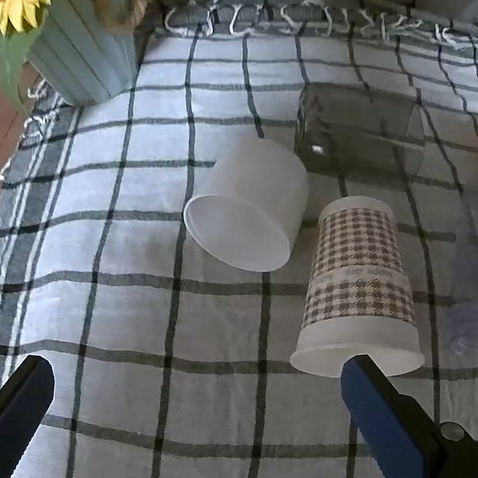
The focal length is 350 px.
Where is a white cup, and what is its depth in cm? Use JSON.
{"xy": [244, 214], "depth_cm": 18.9}
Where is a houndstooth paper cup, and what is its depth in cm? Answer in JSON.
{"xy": [358, 310], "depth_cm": 15.0}
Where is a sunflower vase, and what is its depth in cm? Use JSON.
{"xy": [88, 62], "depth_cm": 28.9}
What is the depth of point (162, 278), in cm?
24.3
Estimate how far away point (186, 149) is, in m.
0.29
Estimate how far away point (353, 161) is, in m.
0.24
